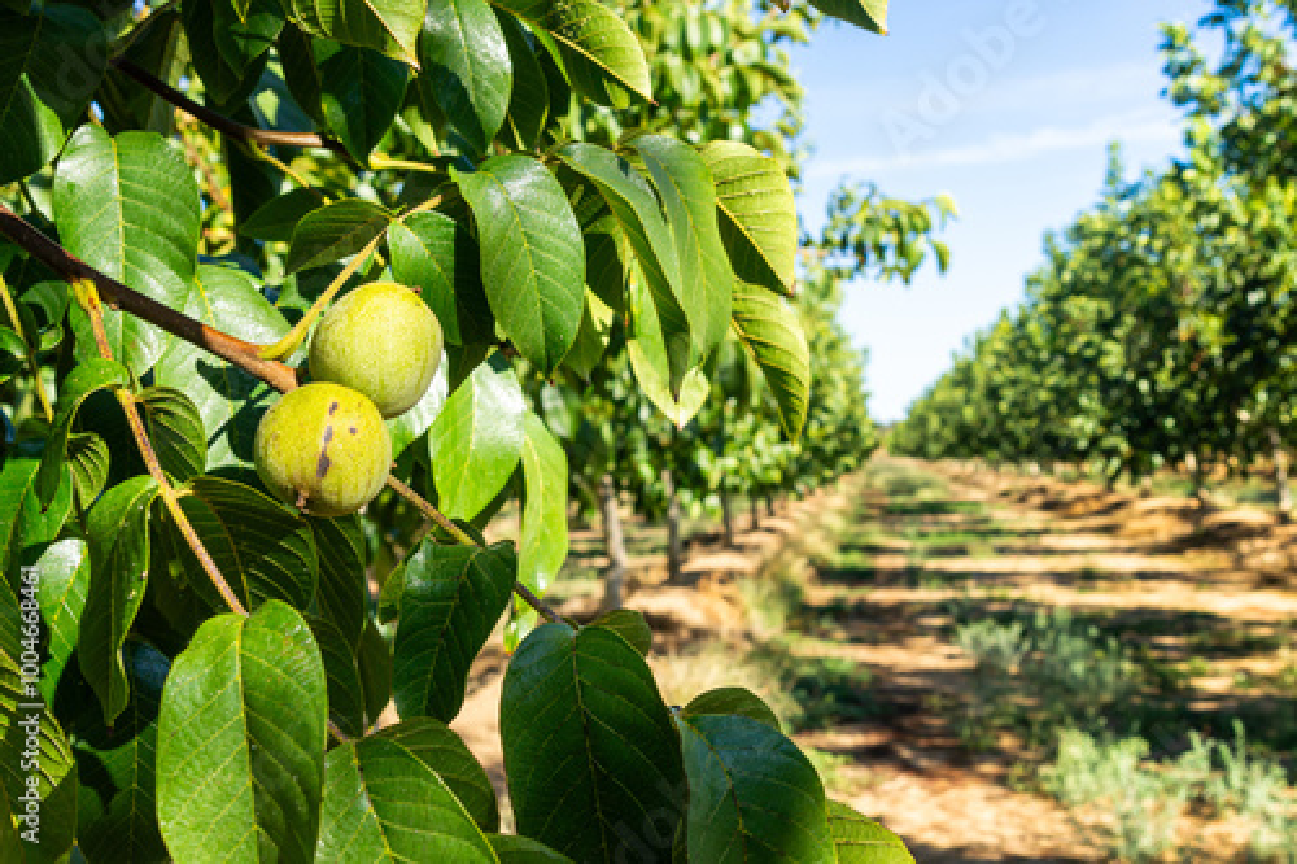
**Question:** Does the green leaf @ (x=130, y=229) lie farther from the camera than the green walnut @ (x=322, y=450)? Return JSON.
**Answer:** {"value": true}

**Question:** Depth of point (x=16, y=507) from the viewer (m)? Return JSON.
**Answer:** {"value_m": 0.407}

**Question:** How far is point (x=143, y=696) from where the picture was taken (m)? Return JSON.
**Answer:** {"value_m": 0.430}

**Question:** Point (x=403, y=354) — depth (m)? Return JSON.
**Answer:** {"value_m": 0.387}

**Question:** Can you measure the green walnut @ (x=322, y=450) to the green leaf @ (x=130, y=229) (m)? Return JSON.
**Answer:** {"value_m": 0.187}

**Question:** Along the viewing direction, how far away is point (x=470, y=616) (m)? Return JSON.
**Answer:** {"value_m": 0.415}

